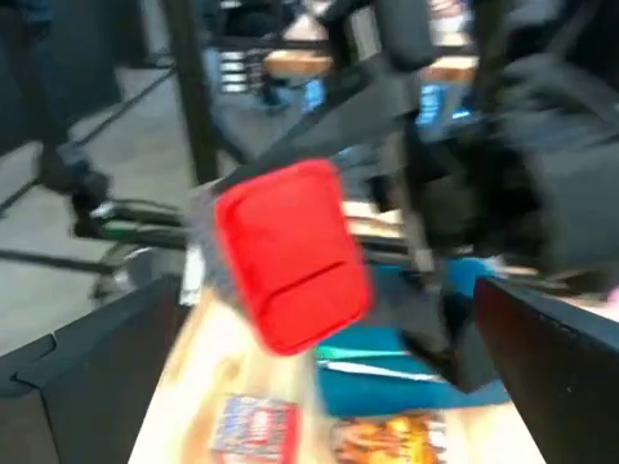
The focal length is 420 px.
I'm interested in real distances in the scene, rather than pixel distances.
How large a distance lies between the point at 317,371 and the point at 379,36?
44.7 centimetres

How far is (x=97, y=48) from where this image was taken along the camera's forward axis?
2.97 m

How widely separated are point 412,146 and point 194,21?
15.56 inches

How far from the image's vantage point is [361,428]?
17.62 inches

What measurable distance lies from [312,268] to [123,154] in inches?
109.72

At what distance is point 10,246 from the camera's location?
197.7 cm

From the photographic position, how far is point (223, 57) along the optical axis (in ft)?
5.36

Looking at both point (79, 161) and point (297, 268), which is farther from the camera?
point (79, 161)

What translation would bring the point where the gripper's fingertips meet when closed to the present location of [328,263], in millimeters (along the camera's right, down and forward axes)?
(0, -7, 43)

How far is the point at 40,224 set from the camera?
83.18 inches

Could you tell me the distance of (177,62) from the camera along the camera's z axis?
0.50 metres

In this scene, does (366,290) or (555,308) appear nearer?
(555,308)

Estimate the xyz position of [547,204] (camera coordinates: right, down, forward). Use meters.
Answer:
(0.081, -0.009, 0.145)

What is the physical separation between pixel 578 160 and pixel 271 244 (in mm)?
106

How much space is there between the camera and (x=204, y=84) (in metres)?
0.52

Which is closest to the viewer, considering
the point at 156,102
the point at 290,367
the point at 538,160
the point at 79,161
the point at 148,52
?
the point at 538,160

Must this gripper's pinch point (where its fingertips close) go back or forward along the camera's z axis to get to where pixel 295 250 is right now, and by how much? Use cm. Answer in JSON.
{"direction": "forward", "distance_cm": 3.8}

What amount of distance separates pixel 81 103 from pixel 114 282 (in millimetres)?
2183

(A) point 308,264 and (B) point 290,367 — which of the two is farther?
(B) point 290,367

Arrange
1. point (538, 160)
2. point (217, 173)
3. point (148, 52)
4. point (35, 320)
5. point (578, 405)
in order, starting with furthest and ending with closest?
point (148, 52) > point (35, 320) > point (217, 173) > point (538, 160) > point (578, 405)

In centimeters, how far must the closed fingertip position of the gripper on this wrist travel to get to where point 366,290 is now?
5.5

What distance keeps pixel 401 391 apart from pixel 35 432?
0.49m

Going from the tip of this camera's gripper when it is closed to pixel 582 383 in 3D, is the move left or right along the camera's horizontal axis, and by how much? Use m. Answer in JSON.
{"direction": "right", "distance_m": 0.044}

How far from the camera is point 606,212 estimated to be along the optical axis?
0.464ft

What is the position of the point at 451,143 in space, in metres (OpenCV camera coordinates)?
(0.059, -0.037, 0.177)

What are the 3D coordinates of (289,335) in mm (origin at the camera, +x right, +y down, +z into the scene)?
(-7, 37, 151)

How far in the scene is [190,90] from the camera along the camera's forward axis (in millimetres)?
524
